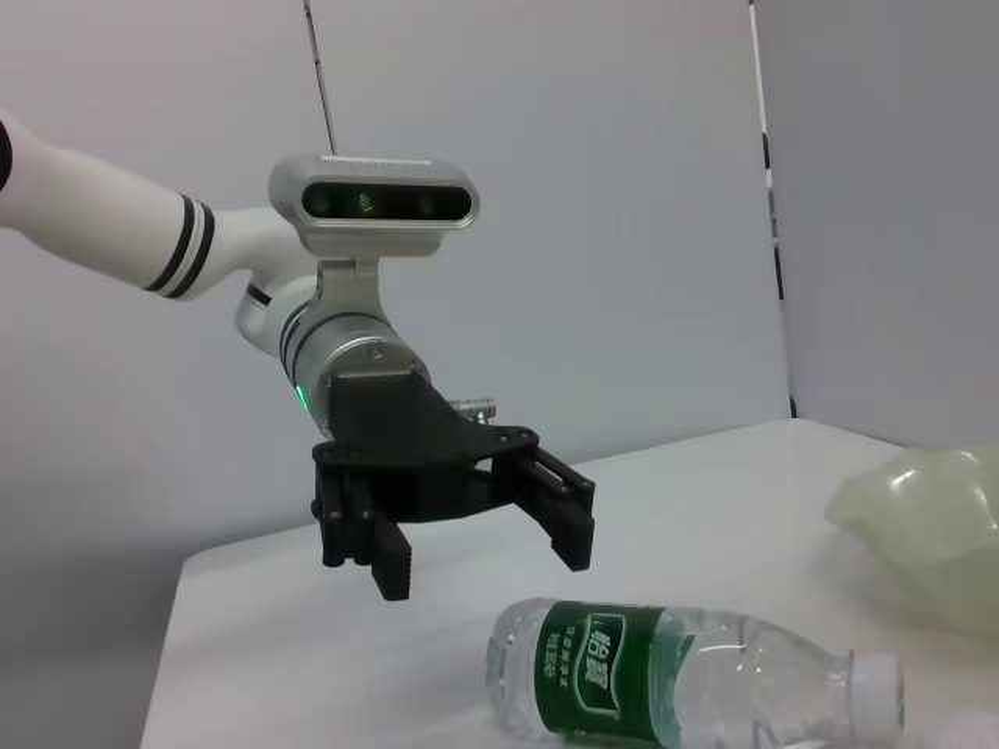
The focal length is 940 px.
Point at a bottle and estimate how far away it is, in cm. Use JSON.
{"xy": [671, 678], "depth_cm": 39.3}
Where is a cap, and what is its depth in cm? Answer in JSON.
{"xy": [876, 674], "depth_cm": 37.5}
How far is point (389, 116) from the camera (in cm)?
84.6
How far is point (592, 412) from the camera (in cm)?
92.0
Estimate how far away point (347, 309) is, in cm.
47.8
